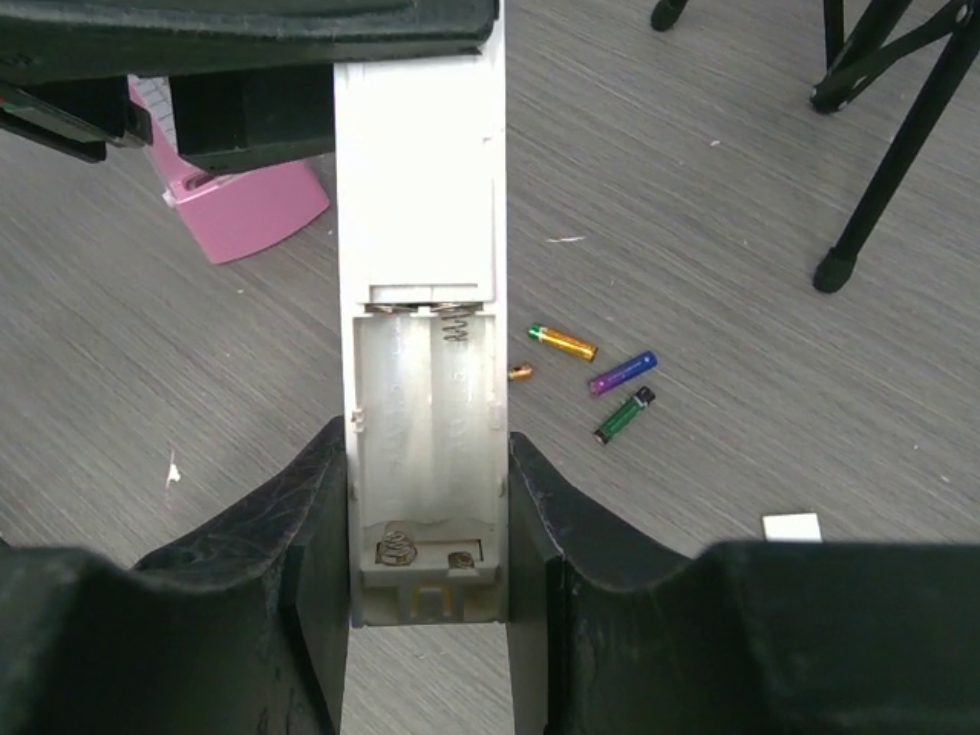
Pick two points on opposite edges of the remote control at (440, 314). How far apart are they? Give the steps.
Actual size ≈ 3.1 cm
Opposite edges: (339, 315), (506, 314)
Size in the image = √((506 − 339)² + (315 − 314)²) = 167 px
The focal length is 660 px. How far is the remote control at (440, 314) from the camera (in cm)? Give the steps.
Distance from the camera = focal length × actual size ÷ size in the image = 660 × 3.1 ÷ 167 = 12.3 cm
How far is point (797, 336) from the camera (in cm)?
39.9
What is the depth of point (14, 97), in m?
0.117
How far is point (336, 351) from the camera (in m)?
0.430
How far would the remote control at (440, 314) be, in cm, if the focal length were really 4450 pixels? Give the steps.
Distance from the camera = focal length × actual size ÷ size in the image = 4450 × 3.1 ÷ 167 = 82.6 cm
